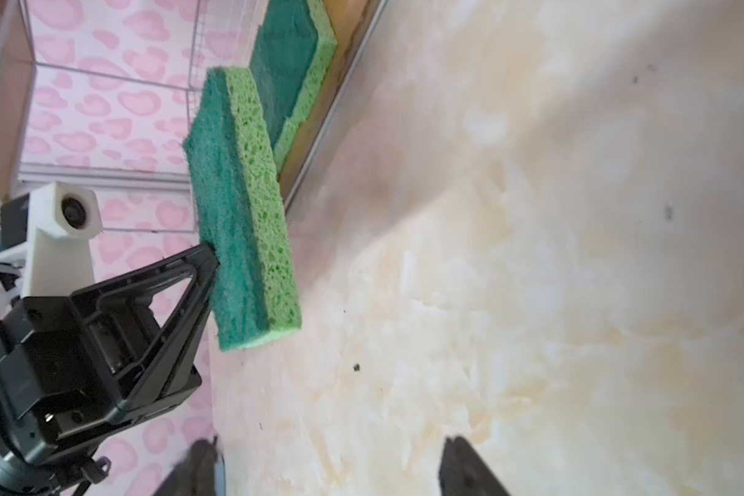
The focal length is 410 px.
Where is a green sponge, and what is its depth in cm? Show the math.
Location: (228, 151)
Edge pixels: (214, 69), (262, 343)
Apparent size = √((262 − 214)² + (343 − 69)²) = 278 px
Real size ≈ 11.7 cm
Distance = focal length × real size / apparent size = 410 × 11.7 / 278 = 17.3 cm
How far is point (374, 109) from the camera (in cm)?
26.9
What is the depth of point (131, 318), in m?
0.225
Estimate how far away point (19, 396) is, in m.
0.183
